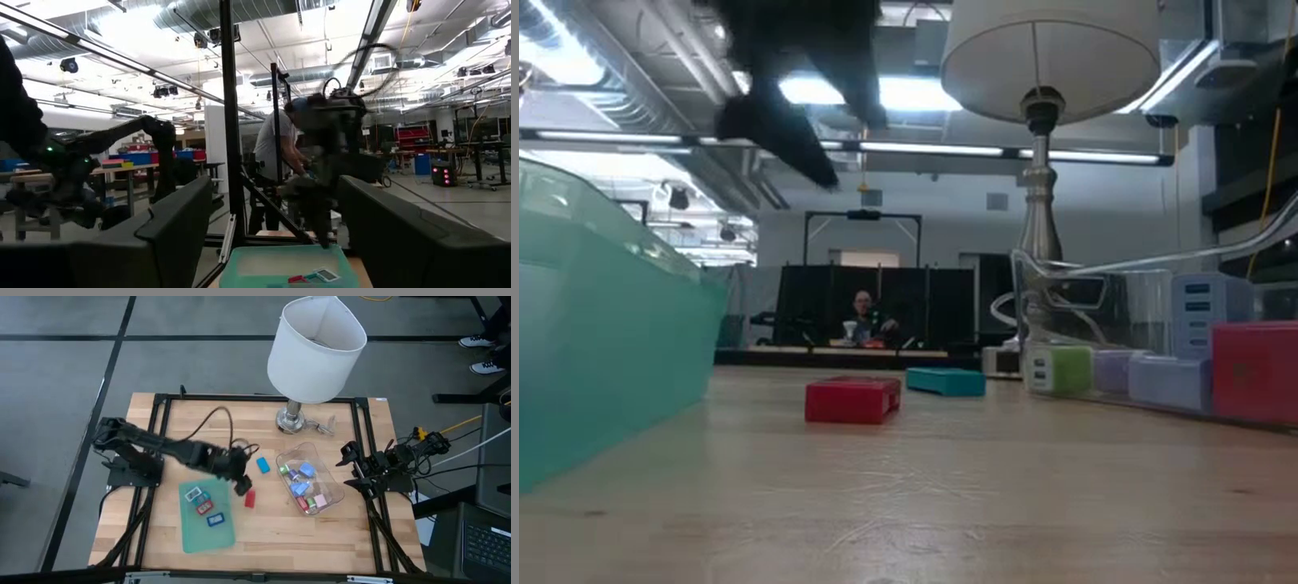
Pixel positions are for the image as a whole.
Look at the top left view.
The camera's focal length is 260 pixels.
| the person at (272, 152) depth | 7.5ft. |
| estimated depth of the spot at pixel (80, 28) | 9.6ft. |
| closest to lens, the spot at pixel (351, 222) or the spot at pixel (42, 13) | The spot at pixel (351, 222). |
